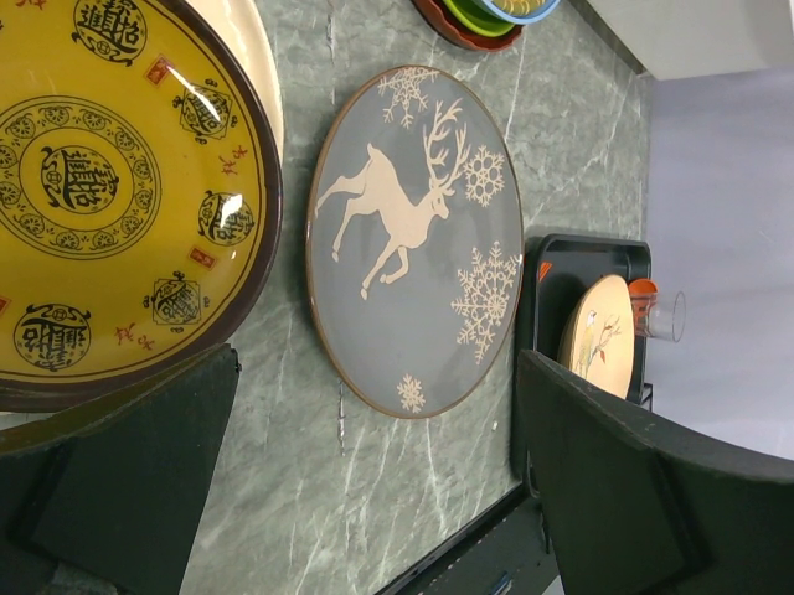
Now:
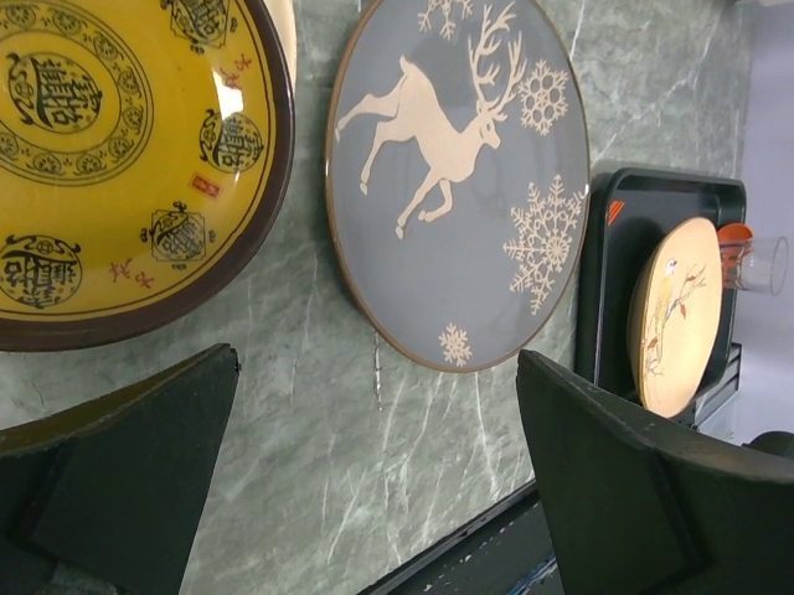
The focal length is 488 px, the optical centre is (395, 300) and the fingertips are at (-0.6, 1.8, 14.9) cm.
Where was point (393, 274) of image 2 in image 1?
[358, 331]
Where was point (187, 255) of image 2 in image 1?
[184, 319]
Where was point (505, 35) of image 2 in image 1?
[453, 124]
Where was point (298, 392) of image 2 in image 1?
[271, 441]
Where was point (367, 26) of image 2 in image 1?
[343, 120]
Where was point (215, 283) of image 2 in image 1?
[209, 344]
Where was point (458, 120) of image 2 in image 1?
[414, 196]
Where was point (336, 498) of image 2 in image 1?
[302, 542]
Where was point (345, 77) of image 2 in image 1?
[325, 162]
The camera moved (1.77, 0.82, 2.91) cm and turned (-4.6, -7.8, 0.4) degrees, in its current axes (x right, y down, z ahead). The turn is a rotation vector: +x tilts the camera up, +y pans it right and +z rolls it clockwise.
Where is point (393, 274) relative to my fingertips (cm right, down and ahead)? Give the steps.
Same point in image 1: (358, 331)
Lens distortion: small
With the camera's turn undone = (358, 331) rotated by (4.6, 7.8, -0.4) degrees = (425, 292)
Shift in x = 425 - 393 = 32 px
Pixels from centre = 425 - 395 = 30 px
Depth = (focal length · move right - pixels from centre · move ahead) / shift = (488 · 1.77 - 30 · 2.91) / 32 = (863.76 - 87.3) / 32 = 776.46 / 32 = 24.3 cm
Right of the camera = (x - centre x) · depth / focal length = (393 - 395) · 24.3 / 488 = -0.1 cm
Down from the camera = (y - centre y) · depth / focal length = (274 - 300) · 24.3 / 488 = -1.3 cm
From the fingertips = (right, down, depth) - fingertips = (-0.1, -1.3, 24.3) - (-0.6, 1.8, 14.9) = (0.5, -3.1, 9.4) cm
Between the fingers? no
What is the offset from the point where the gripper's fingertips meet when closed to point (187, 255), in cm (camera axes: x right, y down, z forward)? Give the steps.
Same point in image 1: (184, 319)
Lens distortion: small
With the camera's turn undone = (184, 319) rotated by (4.6, 7.8, -0.4) degrees = (259, 281)
Shift in x = 259 - 187 = 72 px
Pixels from centre = 259 - 395 = -136 px
Depth = (focal length · move right - pixels from centre · move ahead) / shift = (488 · 1.77 - (-136) · 2.91) / 72 = (863.76 - (-395.76)) / 72 = 1259.52 / 72 = 17.5 cm
Right of the camera = (x - centre x) · depth / focal length = (187 - 395) · 17.5 / 488 = -7.5 cm
Down from the camera = (y - centre y) · depth / focal length = (255 - 300) · 17.5 / 488 = -1.6 cm
From the fingertips = (right, down, depth) - fingertips = (-7.5, -1.6, 17.5) - (-0.6, 1.8, 14.9) = (-6.9, -3.4, 2.6) cm
Between the fingers? no
